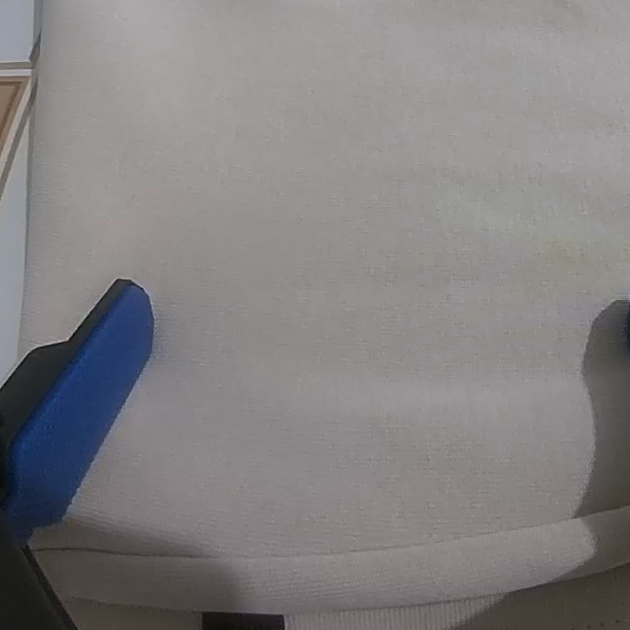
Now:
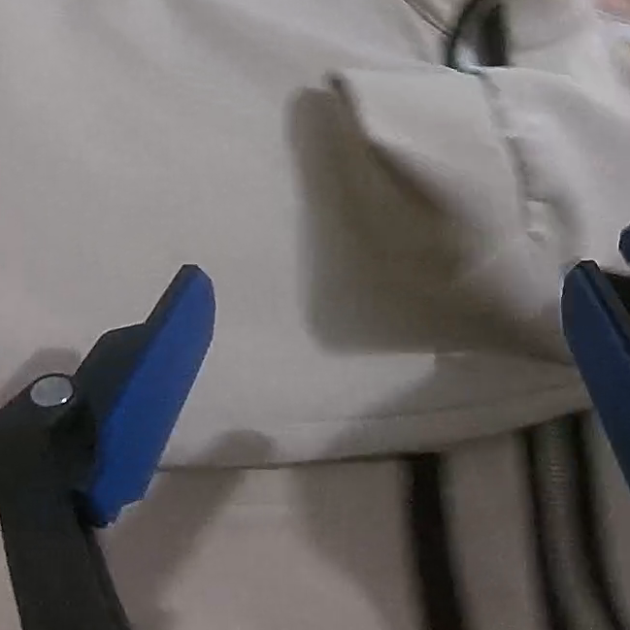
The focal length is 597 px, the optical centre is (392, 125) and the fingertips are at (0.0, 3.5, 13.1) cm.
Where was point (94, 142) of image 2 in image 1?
[249, 126]
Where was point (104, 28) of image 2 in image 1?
out of view
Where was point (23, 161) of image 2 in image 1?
[150, 175]
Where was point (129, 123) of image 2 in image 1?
[299, 90]
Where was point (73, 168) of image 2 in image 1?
[221, 167]
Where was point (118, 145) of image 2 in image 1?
[286, 121]
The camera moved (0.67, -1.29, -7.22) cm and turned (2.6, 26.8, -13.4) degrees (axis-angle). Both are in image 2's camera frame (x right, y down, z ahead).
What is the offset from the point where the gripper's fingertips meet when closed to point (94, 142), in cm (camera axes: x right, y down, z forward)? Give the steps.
In image 1: (249, 126)
Lens distortion: too large to triangulate
Estimated depth ≈ 17.5 cm
Right of the camera ≈ -9.6 cm
Down from the camera ≈ 0.6 cm
Offset = (right, down, depth) − fingertips = (-9.6, 0.6, 17.5) − (0.0, 3.5, 13.1) = (-9.6, -2.9, 4.4) cm
Between the fingers? no
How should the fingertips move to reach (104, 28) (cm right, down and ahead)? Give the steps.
In image 1: out of view, so can't triangulate
Estimated depth ≈ 20.2 cm
Right of the camera ≈ -10.8 cm
Down from the camera ≈ -3.6 cm
Offset = (right, down, depth) − fingertips = (-10.8, -3.6, 20.2) − (0.0, 3.5, 13.1) = (-10.8, -7.1, 7.1) cm
Between the fingers? no
